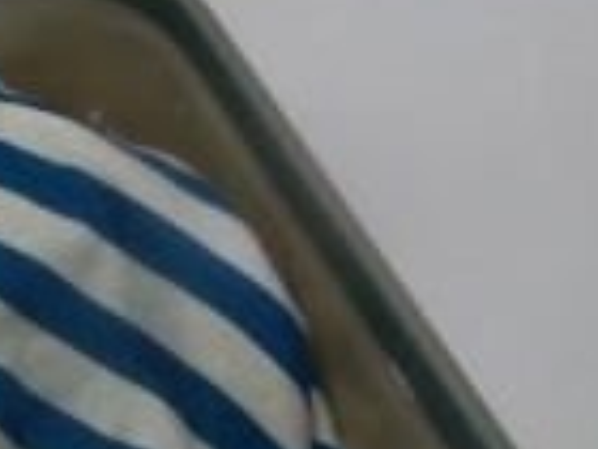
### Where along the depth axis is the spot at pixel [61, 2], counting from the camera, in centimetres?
18.7 cm from the camera.

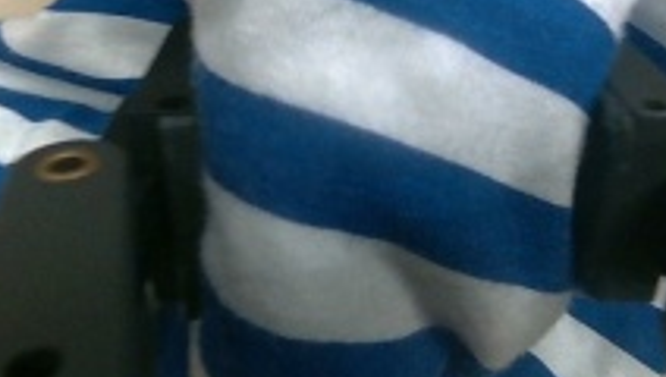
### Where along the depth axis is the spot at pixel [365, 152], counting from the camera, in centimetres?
7.3 cm from the camera.

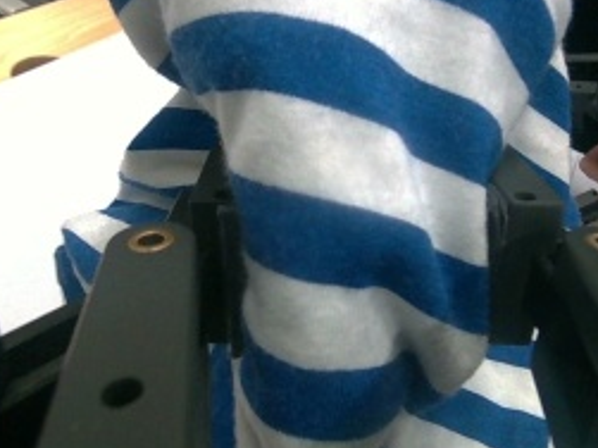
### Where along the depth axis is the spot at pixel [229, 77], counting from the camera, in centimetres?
7.0 cm from the camera.

